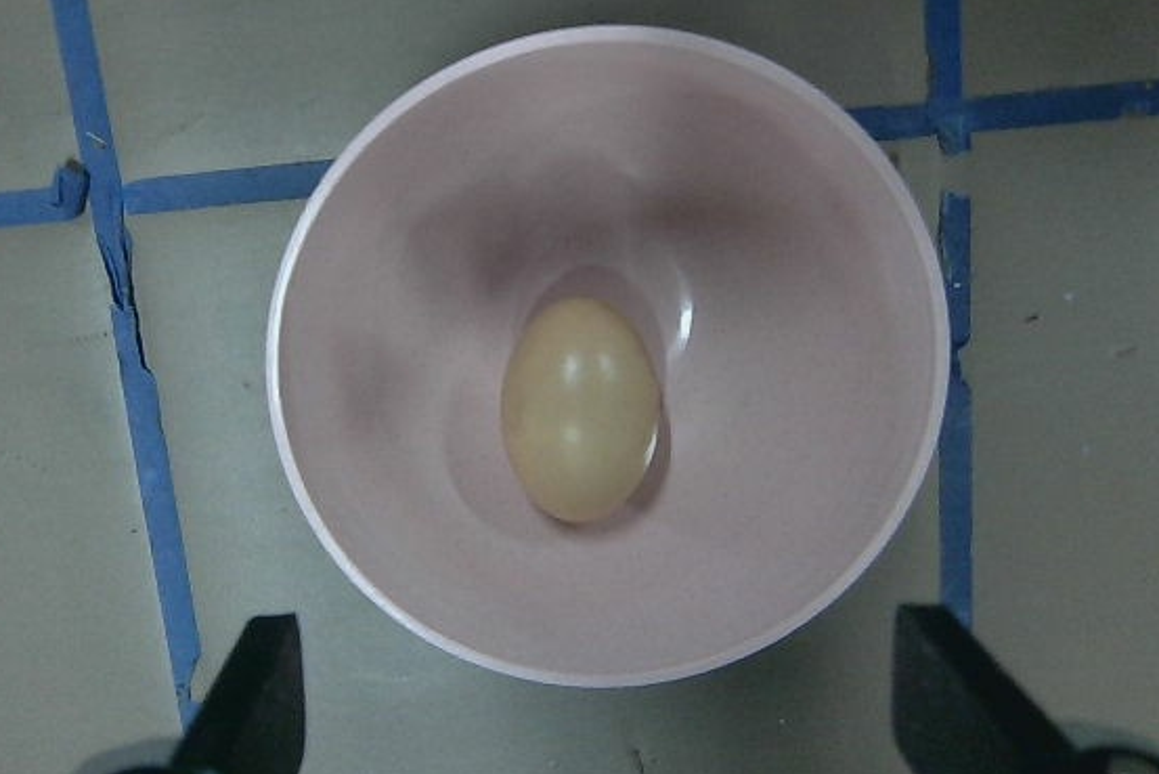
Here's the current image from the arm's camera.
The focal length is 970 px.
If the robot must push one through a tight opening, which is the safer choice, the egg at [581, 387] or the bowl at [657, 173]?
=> The egg
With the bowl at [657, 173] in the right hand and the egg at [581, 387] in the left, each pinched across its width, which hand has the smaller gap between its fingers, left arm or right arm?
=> Left arm
